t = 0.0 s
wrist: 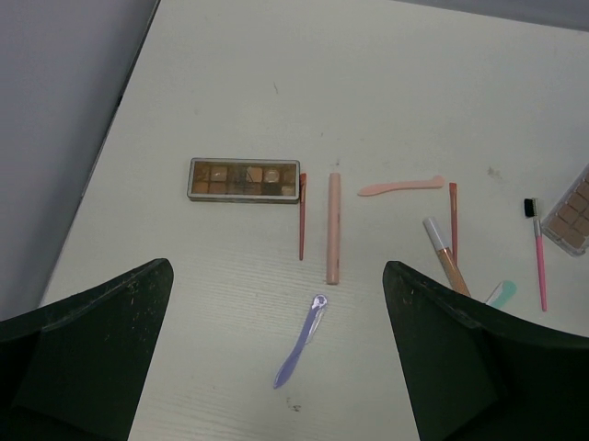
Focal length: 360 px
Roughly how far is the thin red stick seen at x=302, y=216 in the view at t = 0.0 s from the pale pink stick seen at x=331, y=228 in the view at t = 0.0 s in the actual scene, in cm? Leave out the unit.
3.6

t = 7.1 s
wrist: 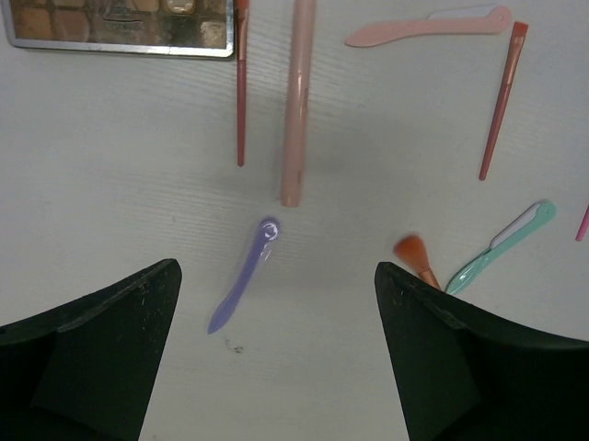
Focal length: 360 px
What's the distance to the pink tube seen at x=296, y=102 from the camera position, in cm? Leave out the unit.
23.5

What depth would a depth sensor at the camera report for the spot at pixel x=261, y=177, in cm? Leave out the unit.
25.0

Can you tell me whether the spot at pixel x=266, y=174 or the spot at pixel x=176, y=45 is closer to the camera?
spot at pixel x=176, y=45

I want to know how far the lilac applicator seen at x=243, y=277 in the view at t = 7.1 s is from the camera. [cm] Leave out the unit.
27.2

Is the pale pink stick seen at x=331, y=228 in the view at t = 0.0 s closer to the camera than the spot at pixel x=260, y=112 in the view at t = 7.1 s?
No.

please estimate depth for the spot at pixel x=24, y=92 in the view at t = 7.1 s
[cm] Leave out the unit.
22.2

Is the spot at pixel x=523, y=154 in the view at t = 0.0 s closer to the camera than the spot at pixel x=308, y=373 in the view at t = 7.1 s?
No.

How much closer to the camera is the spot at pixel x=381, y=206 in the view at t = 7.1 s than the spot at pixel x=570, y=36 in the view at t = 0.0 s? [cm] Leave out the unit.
24.4

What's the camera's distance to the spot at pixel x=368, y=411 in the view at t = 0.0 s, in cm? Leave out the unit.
35.4

